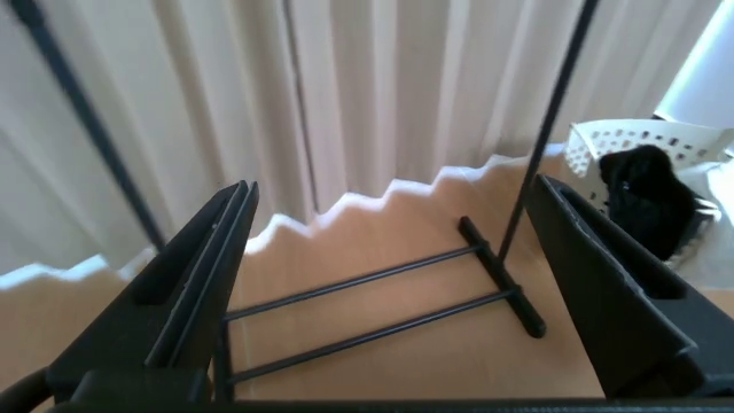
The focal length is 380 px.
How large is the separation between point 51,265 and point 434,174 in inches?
46.85

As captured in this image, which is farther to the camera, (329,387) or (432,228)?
(432,228)

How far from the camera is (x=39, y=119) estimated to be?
789 millimetres

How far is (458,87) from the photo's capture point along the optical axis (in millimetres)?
1145

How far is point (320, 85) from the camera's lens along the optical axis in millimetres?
925

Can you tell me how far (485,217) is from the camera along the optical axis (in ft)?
3.968

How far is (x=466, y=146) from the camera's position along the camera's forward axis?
129.0cm

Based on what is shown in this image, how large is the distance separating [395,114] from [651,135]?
2.338 feet

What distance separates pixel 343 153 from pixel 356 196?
0.606 feet

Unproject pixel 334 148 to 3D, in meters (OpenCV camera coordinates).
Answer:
(-0.088, -0.165, 1.088)

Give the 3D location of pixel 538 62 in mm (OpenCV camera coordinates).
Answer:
(528, -437, 1145)

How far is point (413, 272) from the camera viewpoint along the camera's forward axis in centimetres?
106.0

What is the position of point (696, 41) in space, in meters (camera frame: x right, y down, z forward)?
(1.137, -0.562, 1.289)

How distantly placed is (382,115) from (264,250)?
52.6 centimetres

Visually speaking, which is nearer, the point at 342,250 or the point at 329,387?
the point at 329,387

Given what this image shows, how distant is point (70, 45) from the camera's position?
714mm

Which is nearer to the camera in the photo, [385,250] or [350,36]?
[350,36]

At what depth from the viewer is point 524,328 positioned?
36.61 inches

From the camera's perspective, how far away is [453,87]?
3.544 feet

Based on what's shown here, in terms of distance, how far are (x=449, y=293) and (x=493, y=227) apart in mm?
294

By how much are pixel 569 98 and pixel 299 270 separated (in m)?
1.072

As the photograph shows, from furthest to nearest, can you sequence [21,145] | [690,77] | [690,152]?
1. [690,77]
2. [690,152]
3. [21,145]

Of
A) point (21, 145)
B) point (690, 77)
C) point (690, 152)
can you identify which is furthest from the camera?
point (690, 77)
